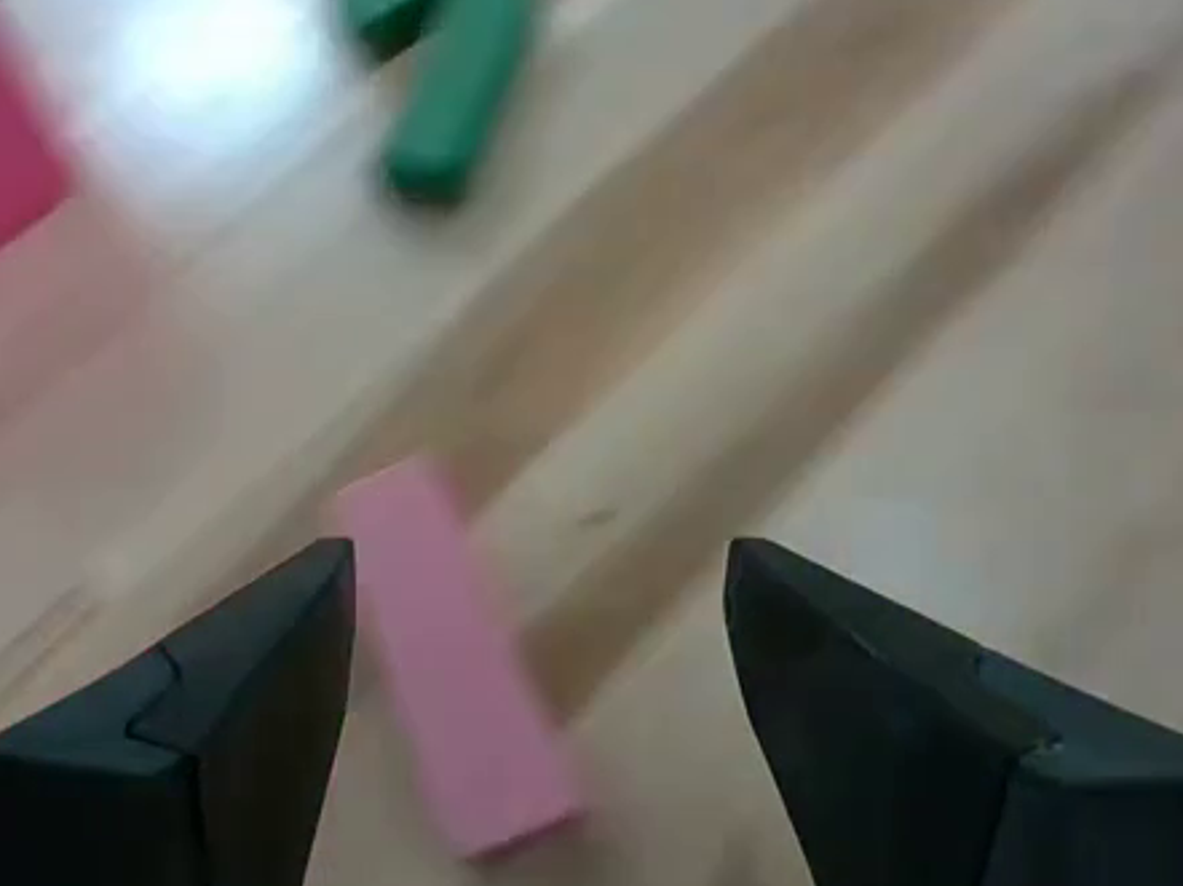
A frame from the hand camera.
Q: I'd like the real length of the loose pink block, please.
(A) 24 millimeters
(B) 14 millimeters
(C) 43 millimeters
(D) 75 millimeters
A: D
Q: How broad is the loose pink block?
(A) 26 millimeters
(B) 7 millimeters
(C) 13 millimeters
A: A
